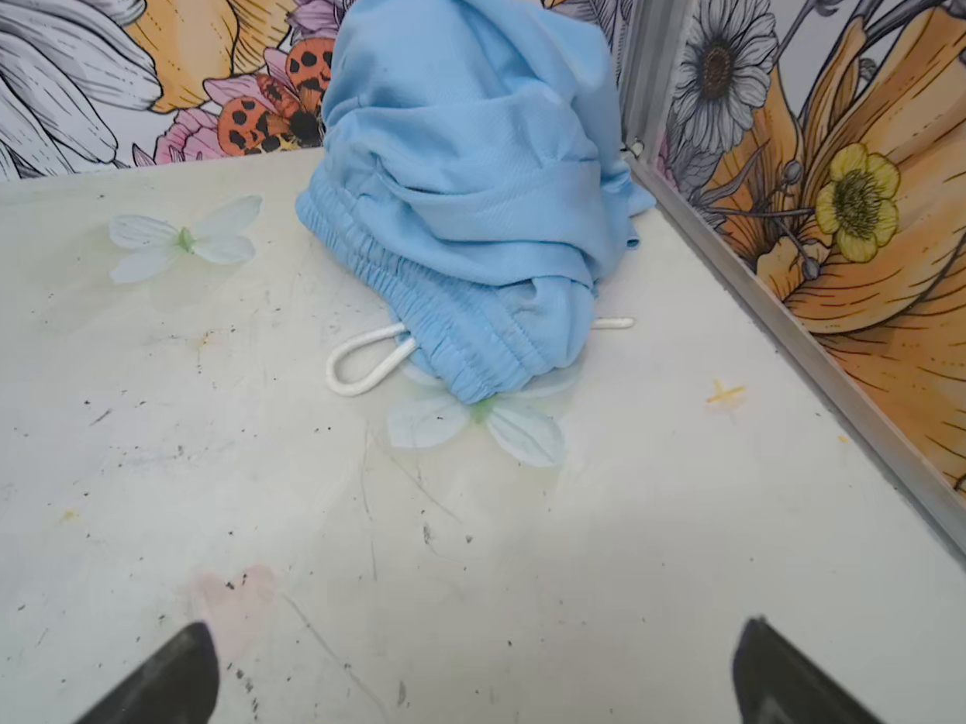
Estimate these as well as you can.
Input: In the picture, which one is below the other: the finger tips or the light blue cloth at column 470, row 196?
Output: The finger tips.
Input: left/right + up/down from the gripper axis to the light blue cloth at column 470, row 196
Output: Right: 0.1 centimeters and up: 4.2 centimeters.
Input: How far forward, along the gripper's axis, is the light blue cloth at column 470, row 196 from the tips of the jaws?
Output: About 16.8 centimeters.
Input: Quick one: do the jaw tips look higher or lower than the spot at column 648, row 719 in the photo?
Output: Higher.
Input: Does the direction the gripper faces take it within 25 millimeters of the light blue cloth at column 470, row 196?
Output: No.
